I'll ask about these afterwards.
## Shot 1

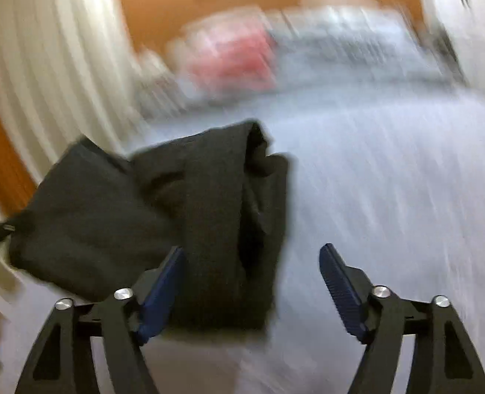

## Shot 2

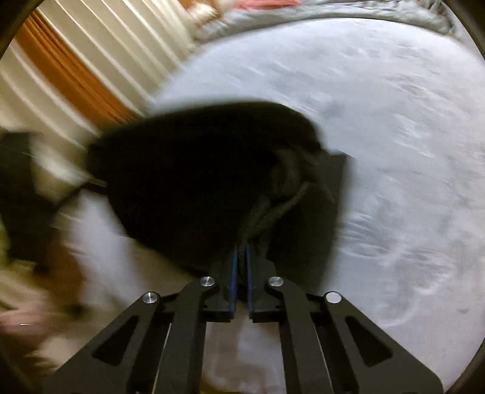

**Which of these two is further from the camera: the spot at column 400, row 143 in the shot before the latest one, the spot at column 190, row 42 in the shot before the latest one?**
The spot at column 190, row 42 in the shot before the latest one

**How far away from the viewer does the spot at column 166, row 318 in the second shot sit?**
Around 6.1 cm

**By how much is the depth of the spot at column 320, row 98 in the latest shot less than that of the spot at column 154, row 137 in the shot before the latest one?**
67.3 cm

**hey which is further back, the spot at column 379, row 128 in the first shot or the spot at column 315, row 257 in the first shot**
The spot at column 379, row 128 in the first shot

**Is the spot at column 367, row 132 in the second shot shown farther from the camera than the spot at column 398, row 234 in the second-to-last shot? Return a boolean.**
False

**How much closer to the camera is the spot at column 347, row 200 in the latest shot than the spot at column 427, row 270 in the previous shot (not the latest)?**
4.1 cm

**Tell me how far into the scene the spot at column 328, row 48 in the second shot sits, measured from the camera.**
Around 35.1 cm

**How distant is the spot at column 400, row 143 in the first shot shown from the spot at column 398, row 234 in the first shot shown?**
Around 28.0 cm

